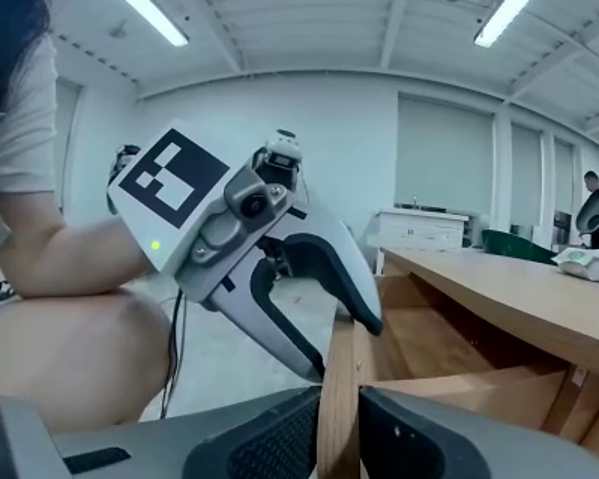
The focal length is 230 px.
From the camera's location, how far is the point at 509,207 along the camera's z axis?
8.136ft

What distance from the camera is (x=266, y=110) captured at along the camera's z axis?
3049 mm

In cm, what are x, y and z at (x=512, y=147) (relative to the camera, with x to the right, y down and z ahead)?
(316.3, -159.4, 253.3)

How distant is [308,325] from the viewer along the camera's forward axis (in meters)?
1.18

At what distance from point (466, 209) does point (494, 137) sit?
126.4 centimetres

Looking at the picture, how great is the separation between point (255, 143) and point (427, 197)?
243.7 centimetres

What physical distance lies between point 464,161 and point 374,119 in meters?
1.41

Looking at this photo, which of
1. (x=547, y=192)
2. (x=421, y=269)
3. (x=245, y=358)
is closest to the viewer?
(x=421, y=269)

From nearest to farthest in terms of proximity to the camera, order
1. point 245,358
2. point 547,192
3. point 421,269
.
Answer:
point 421,269, point 245,358, point 547,192

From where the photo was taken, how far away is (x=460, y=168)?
271.8cm

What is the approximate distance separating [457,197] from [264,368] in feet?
10.72

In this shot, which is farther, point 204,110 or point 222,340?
point 204,110

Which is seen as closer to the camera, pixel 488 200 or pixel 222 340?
pixel 222 340

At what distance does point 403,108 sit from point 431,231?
1.87 metres

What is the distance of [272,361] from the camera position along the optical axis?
0.79 m

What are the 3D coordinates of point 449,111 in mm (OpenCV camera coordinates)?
(2058, -1955, 2710)

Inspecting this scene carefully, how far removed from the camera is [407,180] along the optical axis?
9.378ft

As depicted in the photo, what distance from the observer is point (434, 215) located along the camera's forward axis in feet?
7.20

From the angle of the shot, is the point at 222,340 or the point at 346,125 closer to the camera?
the point at 222,340

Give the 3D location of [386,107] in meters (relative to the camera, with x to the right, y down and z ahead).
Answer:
(1.089, -1.819, 2.767)

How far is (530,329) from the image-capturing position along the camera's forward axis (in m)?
0.07

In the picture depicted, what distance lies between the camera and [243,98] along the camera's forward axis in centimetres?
309.8

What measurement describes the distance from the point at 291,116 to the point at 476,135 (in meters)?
2.65
